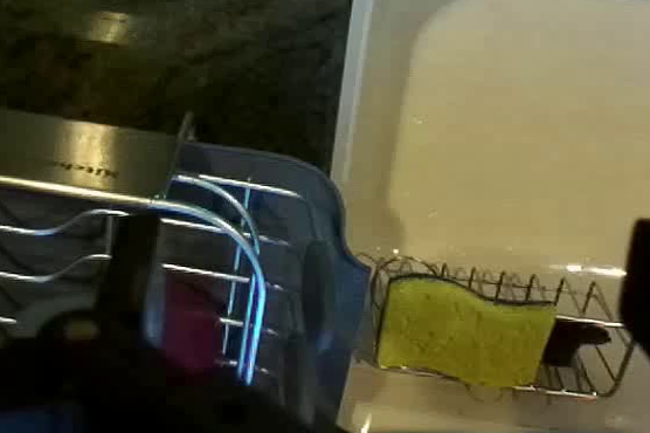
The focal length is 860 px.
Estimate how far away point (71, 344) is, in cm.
11.1
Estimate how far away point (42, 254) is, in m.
0.493
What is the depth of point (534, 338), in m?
0.604
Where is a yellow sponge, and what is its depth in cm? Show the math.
Pixel: (458, 335)
Endpoints: (382, 316), (543, 348)
Apparent span = sqrt((543 - 382)**2 + (348 - 316)**2) = 164 px
Actual span ~ 11.5 cm
Depth = focal length * actual span / apparent span = 860 * 11.5 / 164 = 60.3 cm
